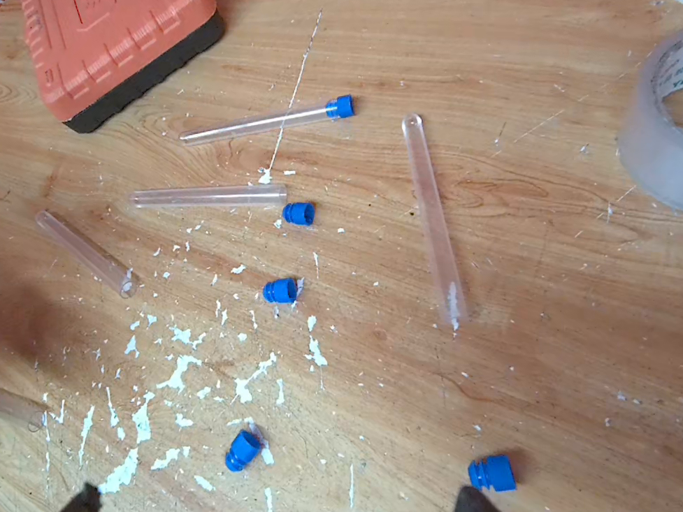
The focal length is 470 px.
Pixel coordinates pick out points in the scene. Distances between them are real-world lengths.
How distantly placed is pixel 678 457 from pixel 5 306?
0.495 metres

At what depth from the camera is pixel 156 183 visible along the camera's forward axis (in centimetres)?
40.9

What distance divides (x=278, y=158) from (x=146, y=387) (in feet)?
0.644

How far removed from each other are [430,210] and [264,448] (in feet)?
0.598

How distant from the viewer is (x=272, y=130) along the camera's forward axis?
0.399 meters

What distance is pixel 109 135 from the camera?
453mm

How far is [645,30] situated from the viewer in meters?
0.349

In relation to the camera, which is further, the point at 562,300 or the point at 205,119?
the point at 205,119

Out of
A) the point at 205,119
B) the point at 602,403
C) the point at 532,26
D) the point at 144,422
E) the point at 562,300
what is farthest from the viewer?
the point at 205,119

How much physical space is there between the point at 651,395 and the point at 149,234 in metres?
0.355

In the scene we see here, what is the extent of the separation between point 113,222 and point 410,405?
0.295m

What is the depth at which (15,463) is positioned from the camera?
33.1 centimetres

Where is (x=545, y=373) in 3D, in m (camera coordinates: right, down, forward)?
(0.109, 0.060, 0.277)

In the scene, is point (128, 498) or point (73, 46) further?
point (73, 46)

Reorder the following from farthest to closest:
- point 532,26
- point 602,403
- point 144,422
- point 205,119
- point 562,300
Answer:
point 205,119 > point 532,26 > point 144,422 > point 562,300 > point 602,403

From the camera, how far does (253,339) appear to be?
1.068 ft

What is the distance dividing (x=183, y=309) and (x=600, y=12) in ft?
1.203

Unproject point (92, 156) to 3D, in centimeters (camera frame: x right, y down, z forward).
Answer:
(-25.5, -9.5, 44.7)

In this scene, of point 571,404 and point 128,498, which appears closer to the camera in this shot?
point 571,404

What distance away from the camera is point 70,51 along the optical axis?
43.1 centimetres

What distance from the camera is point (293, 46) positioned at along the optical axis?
0.434 metres

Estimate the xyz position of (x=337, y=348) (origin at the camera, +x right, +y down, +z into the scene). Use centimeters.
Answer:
(-0.5, 5.6, 30.9)

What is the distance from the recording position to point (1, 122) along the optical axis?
0.516 meters
